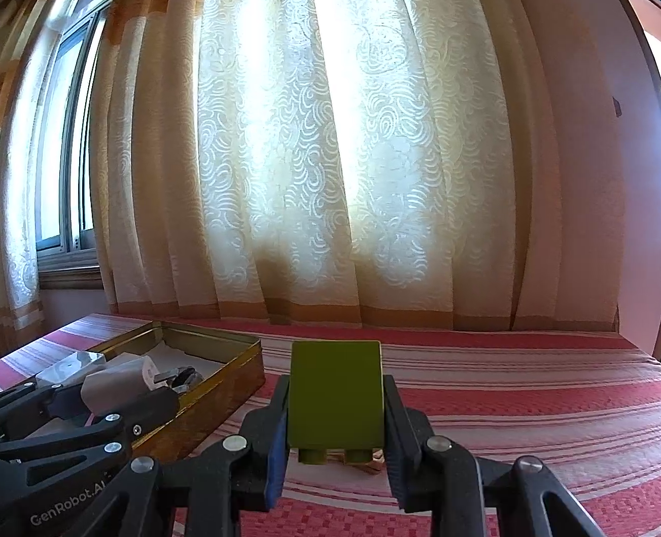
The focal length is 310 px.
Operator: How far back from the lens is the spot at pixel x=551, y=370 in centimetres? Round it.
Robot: 32 cm
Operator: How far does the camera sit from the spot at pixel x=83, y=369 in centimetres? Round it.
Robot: 22 cm
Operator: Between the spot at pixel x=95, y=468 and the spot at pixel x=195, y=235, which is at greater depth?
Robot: the spot at pixel x=195, y=235
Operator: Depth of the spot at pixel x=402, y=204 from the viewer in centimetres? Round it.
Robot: 44 cm
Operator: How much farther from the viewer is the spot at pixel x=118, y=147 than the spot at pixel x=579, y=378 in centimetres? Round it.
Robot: 20 cm
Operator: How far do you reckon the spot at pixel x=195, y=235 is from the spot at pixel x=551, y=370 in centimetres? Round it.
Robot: 59 cm
